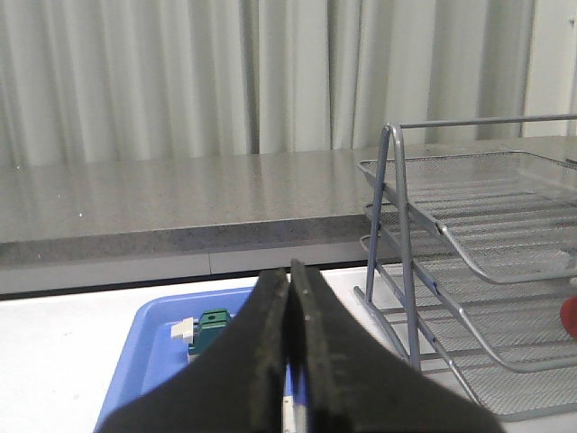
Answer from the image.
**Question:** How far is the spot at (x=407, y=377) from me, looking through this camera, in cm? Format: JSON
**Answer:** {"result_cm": 6.6}

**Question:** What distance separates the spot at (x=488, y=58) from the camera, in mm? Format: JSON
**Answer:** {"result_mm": 1312}

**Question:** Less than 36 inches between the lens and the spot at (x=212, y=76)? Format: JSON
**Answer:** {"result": false}

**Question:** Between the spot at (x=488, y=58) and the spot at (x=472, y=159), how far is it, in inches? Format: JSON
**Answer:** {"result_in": 30.8}

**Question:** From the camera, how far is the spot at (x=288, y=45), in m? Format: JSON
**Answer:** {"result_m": 1.242}

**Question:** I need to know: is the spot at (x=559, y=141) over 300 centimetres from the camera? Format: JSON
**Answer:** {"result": false}

